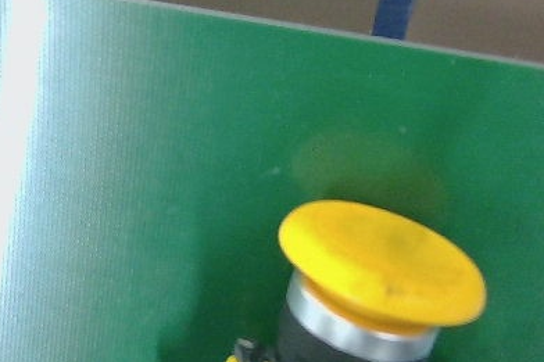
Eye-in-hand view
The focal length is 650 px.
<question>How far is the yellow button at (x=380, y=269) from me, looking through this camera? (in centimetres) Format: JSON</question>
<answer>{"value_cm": 12.5}</answer>
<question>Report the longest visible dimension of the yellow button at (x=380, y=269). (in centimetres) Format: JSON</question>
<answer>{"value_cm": 4.2}</answer>
